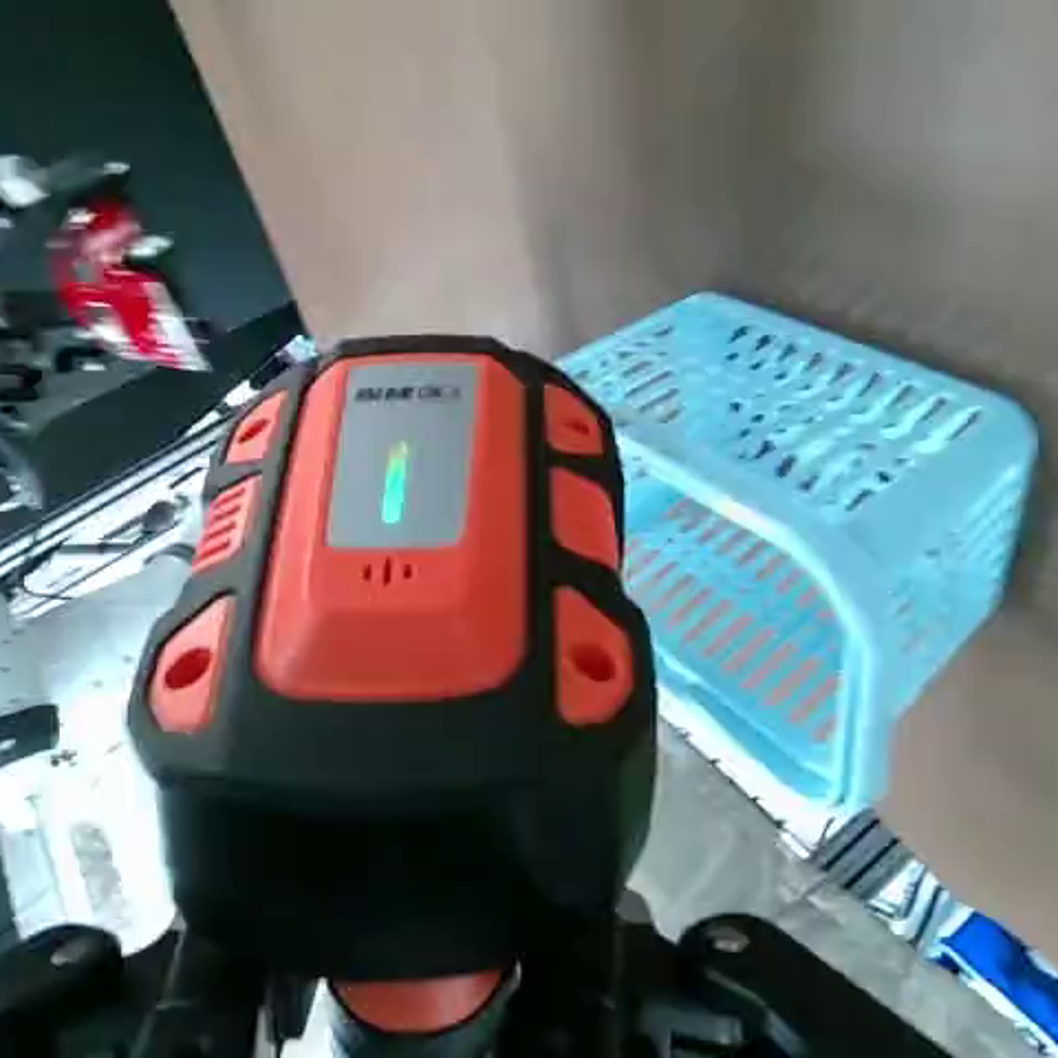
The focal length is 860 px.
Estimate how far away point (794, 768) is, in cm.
50.0
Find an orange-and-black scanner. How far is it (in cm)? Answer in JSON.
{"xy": [393, 699], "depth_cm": 9.8}
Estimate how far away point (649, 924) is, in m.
0.113
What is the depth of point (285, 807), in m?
0.090
